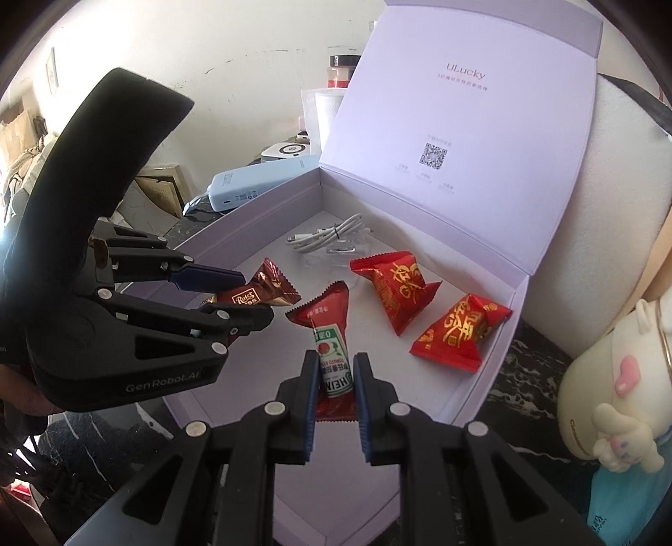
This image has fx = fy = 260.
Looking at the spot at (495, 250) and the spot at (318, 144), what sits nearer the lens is the spot at (495, 250).
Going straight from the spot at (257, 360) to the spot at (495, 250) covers 19.6 centimetres.
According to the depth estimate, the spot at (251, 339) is 19.0 centimetres from the camera.
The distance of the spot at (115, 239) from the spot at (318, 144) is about 29.8 centimetres.
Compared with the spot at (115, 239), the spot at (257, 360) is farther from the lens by 7.2 centimetres.
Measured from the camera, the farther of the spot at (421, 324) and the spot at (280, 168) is the spot at (280, 168).
